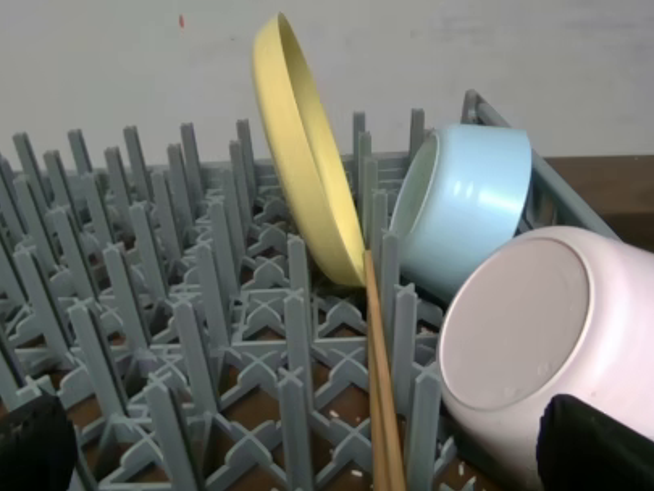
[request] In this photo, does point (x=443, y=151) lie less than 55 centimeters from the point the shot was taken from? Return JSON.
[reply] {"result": true}
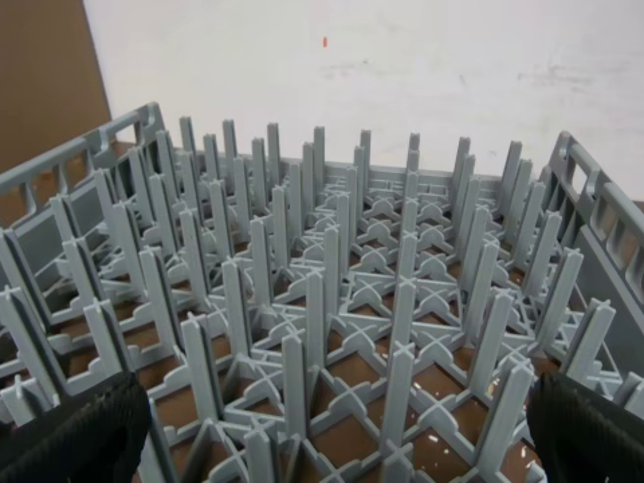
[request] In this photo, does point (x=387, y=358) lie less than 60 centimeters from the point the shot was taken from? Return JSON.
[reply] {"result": true}
